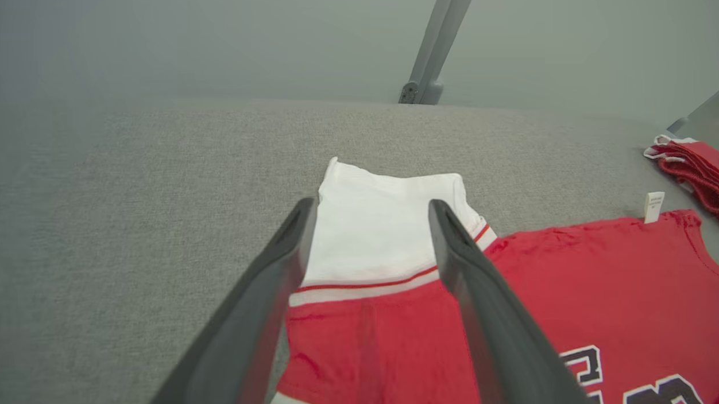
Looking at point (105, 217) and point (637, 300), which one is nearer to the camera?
point (105, 217)

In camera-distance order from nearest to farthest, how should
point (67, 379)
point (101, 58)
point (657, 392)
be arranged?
point (67, 379) < point (657, 392) < point (101, 58)

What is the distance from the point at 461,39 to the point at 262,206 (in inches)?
22.79

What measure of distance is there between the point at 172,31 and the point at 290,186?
0.442 meters

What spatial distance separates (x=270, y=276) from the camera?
0.073 meters

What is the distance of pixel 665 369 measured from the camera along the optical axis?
7.66 inches

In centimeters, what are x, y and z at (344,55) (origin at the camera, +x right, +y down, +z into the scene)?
(-3.0, -29.3, 55.1)

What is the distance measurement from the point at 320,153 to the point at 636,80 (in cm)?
99.8

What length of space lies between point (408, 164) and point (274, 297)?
0.223 metres

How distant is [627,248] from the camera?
0.255 m

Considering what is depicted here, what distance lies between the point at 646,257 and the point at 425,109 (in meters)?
0.278

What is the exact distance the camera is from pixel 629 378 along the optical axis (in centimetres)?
18.8

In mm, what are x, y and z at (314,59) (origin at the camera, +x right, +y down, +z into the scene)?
(-89, -283, 546)

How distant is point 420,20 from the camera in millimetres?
523

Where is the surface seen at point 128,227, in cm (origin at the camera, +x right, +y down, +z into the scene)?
(-15.8, 1.8, 18.9)

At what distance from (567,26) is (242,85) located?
2.349 feet

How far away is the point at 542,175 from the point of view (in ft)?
0.987

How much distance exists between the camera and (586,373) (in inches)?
7.28

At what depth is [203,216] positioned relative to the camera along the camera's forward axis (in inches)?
7.97

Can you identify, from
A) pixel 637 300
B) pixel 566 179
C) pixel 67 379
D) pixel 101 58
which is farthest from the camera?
pixel 101 58

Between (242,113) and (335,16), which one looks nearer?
(242,113)

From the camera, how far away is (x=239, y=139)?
0.840ft

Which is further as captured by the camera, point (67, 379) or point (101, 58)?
point (101, 58)
